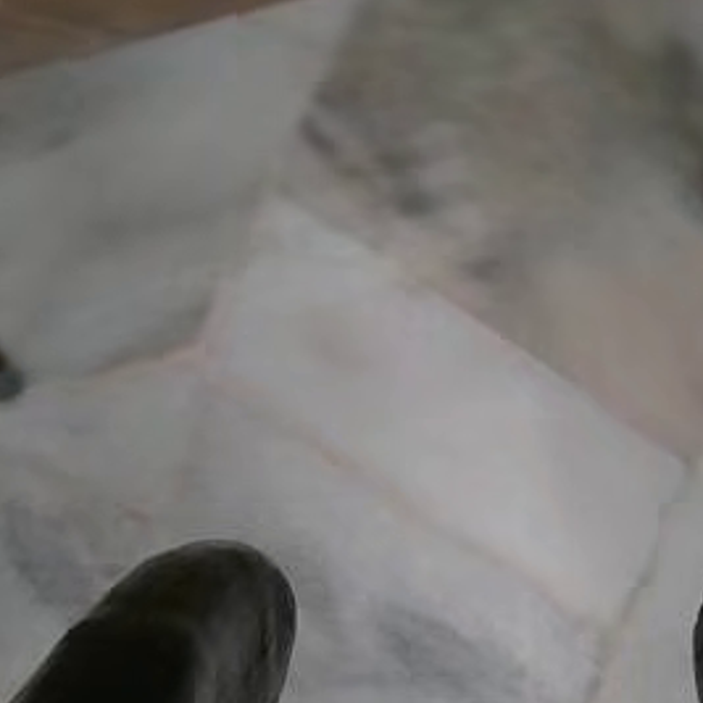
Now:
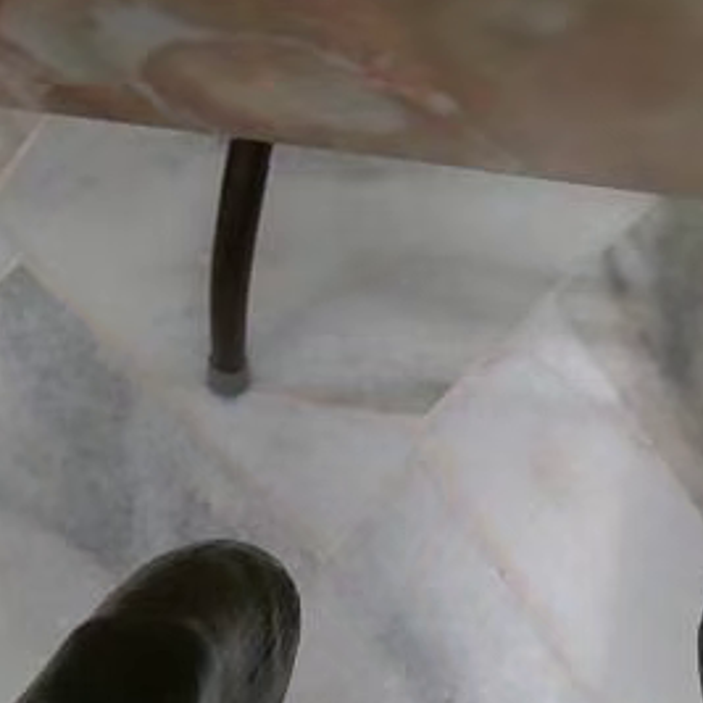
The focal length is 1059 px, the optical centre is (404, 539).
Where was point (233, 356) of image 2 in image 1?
out of view
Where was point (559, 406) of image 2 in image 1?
[319, 283]
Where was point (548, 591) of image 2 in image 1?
[379, 456]
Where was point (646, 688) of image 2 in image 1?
[505, 507]
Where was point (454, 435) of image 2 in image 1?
[232, 350]
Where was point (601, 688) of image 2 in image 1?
[464, 525]
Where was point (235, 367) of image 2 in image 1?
out of view
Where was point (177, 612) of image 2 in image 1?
on the gripper
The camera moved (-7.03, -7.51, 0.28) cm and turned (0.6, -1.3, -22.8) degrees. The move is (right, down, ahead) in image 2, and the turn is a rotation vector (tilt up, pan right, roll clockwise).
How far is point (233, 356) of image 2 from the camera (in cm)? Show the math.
In image 1: out of view, so can't triangulate
Depth ~ 60.9 cm
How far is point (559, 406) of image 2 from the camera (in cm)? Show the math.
In image 1: (319, 283)
Lens distortion: small
Without the rotation = (319, 283) rotated by (-0.6, 1.3, 22.8) degrees = (446, 286)
Shift in y = 286 - 406 = -120 px
Pixels from centre = 286 - 539 = -253 px
Depth = (focal length * move down - pixels from centre * move ahead) / shift = (1059 * (-7.51) - (-253) * 0.28) / (-120) = (-7953.09 - (-70.84)) / (-120) = -7882.25 / (-120) = 65.7 cm
